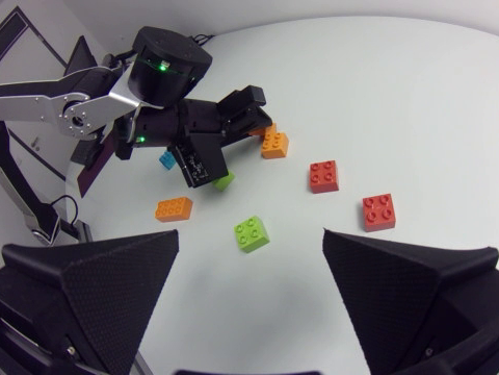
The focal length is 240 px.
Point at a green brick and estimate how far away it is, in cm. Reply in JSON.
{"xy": [253, 238], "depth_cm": 25.9}
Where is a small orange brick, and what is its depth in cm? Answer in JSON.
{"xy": [174, 208], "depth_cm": 35.2}
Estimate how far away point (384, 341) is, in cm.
5.4
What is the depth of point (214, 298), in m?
0.26
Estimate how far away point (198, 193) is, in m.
0.38
